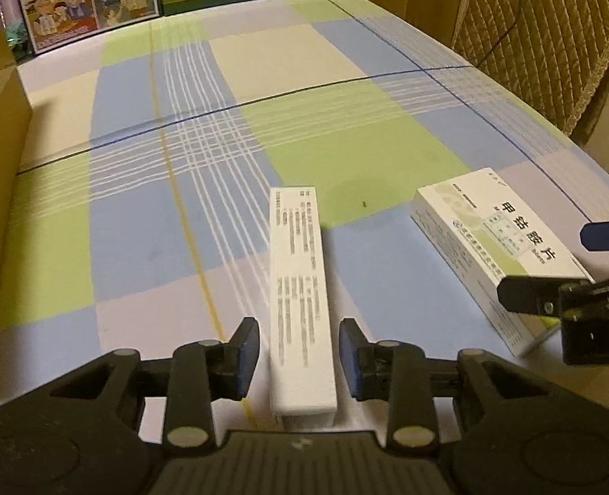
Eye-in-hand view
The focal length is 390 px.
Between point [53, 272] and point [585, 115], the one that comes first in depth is point [53, 272].
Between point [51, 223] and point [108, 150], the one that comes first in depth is point [51, 223].
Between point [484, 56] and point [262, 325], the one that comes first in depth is point [262, 325].
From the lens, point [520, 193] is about twenty-eight centimetres away.
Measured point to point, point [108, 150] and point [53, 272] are thirteen centimetres apart.
